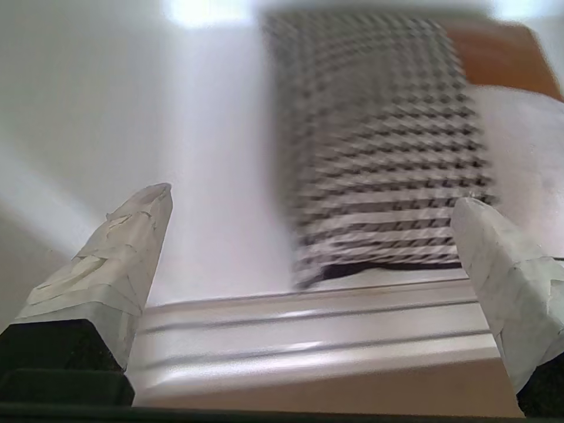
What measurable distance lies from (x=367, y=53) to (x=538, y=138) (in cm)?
25.0

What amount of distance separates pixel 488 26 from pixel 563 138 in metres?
0.260

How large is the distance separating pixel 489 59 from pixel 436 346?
16.28 inches

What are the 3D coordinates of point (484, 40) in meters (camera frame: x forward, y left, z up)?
(0.587, -0.310, 0.263)

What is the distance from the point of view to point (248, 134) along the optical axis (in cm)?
57.7

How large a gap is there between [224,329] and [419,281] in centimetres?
26.3

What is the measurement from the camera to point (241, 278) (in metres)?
0.499

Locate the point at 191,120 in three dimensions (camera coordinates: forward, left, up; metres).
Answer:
(0.573, 0.136, 0.136)

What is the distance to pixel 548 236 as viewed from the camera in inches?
16.51

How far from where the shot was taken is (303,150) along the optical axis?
52.9 centimetres

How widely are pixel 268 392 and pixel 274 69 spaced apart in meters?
0.475

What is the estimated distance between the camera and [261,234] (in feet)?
1.711

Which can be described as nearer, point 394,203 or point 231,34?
point 394,203

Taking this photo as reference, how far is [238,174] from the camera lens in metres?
0.553

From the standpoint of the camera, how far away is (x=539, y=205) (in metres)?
0.424

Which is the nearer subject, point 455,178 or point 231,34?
point 455,178

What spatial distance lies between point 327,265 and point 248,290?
0.390 ft

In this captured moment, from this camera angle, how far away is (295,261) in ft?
1.660

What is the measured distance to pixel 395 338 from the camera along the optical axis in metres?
0.484

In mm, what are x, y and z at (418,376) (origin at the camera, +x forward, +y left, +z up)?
(526, -189, -230)
